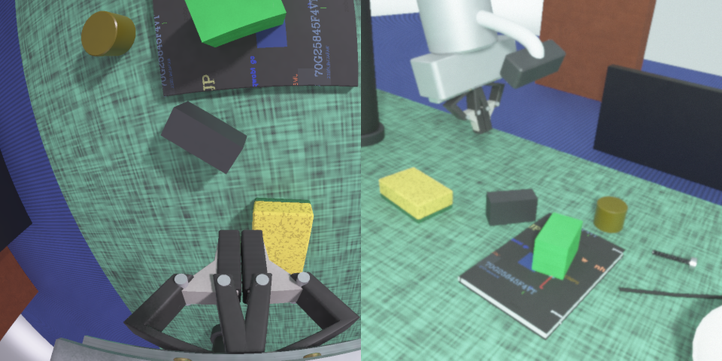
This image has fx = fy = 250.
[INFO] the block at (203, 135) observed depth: 7.5 in
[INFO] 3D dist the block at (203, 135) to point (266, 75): 2.8 in
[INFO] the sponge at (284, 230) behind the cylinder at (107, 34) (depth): 1.2 in
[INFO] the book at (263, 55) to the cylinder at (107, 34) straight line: 5.2 in
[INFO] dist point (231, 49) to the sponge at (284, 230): 6.7 in
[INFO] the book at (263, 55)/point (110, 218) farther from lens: Point (110, 218)
